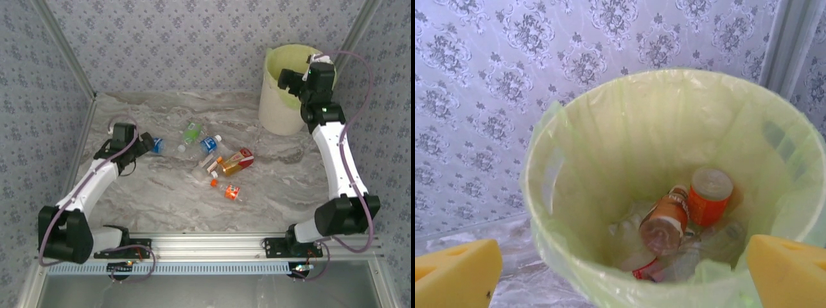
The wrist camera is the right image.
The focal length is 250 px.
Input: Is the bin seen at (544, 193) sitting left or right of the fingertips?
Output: Left.
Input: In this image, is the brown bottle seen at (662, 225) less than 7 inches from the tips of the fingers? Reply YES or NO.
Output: NO.
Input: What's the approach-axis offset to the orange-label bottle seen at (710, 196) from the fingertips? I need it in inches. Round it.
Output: About 9 inches.
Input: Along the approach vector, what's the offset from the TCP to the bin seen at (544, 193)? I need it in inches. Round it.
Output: About 5 inches.
